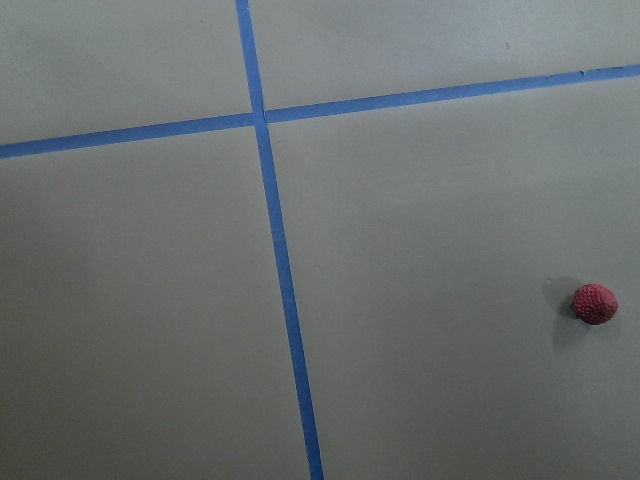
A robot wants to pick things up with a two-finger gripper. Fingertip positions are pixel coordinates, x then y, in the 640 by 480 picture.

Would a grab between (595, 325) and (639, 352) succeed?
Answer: No

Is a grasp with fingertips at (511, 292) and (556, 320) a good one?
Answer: No

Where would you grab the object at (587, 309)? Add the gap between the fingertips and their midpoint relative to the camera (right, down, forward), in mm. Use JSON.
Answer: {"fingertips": [[582, 335], [589, 270]], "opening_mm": 51, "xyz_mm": [206, 47, 361]}

